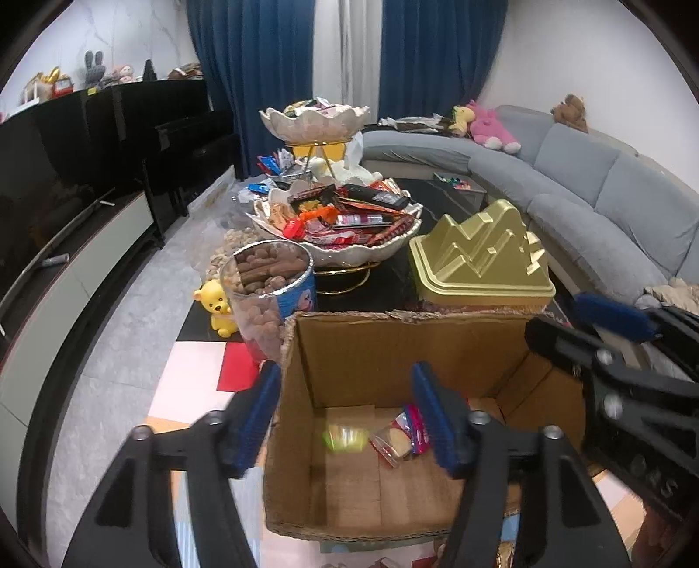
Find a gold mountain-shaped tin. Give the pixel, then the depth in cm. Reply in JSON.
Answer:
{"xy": [481, 261], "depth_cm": 28.6}

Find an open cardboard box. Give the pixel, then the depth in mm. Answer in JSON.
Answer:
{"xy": [350, 350], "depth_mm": 210}

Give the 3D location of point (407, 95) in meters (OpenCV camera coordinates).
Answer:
(0.554, -1.833, 1.897)

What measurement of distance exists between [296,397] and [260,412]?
0.326 feet

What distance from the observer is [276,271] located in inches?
11.50

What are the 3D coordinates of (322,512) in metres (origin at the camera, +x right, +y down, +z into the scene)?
(-0.023, 0.200, 0.190)

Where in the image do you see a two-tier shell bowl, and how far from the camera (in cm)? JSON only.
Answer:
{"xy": [367, 255], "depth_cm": 35.1}

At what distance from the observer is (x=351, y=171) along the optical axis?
2.104ft

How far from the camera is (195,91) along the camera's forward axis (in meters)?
1.549

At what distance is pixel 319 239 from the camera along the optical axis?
0.370 m

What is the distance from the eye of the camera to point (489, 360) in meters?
0.223

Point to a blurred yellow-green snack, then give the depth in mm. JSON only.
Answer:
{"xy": [345, 438], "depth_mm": 249}

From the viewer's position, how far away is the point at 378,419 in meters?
0.266

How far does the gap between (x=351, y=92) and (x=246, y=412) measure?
251.8 centimetres

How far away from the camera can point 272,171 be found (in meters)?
0.701

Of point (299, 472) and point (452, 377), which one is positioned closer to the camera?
point (299, 472)

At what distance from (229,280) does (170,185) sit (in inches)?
67.38

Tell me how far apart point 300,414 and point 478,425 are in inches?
6.09

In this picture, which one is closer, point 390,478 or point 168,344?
point 390,478

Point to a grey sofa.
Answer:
(590,183)

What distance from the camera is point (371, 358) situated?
0.708 ft

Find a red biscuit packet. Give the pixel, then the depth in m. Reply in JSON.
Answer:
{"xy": [396, 441], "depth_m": 0.237}

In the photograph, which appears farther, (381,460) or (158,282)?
(158,282)
